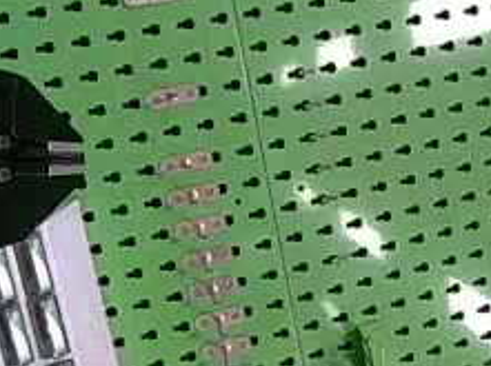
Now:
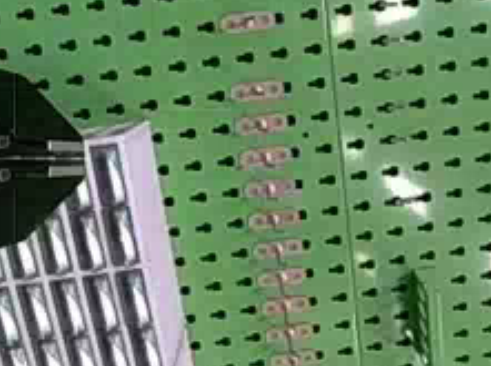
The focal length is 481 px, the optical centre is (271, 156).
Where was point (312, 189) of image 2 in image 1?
[249, 255]
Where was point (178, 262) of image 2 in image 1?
[118, 343]
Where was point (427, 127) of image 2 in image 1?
[356, 185]
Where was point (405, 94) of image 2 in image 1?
[331, 154]
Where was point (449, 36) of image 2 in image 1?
[367, 97]
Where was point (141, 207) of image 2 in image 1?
[72, 291]
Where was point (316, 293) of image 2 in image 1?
[263, 361]
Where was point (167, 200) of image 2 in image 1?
[102, 280]
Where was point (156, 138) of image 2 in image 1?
[87, 217]
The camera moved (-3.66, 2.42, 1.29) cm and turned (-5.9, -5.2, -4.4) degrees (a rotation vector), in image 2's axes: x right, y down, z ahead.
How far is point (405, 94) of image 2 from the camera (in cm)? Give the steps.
Same point in image 1: (331, 154)
Lens distortion: small
Without the rotation = (331, 154) rotated by (5.9, 5.2, 4.4) degrees = (378, 110)
Disparity in x = 378 − 405 = -27 px
Pixels from centre = 378 − 271 = 107 px
Depth = (focal length × move right − pixels from centre × move ahead) ÷ disparity = (481 × (-3.66) − 107 × 1.29) ÷ (-27) = (-1760.46 − 138.03) ÷ (-27) = -1898.49 ÷ (-27) = 70.3 cm
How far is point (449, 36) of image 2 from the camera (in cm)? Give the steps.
Same point in image 1: (367, 97)
Lens distortion: small
Without the rotation = (367, 97) rotated by (5.9, 5.2, 4.4) degrees = (422, 54)
Disparity in x = 422 − 449 = -27 px
Pixels from centre = 422 − 271 = 151 px
Depth = (focal length × move right − pixels from centre × move ahead) ÷ disparity = (481 × (-3.66) − 151 × 1.29) ÷ (-27) = (-1760.46 − 194.79) ÷ (-27) = -1955.25 ÷ (-27) = 72.4 cm
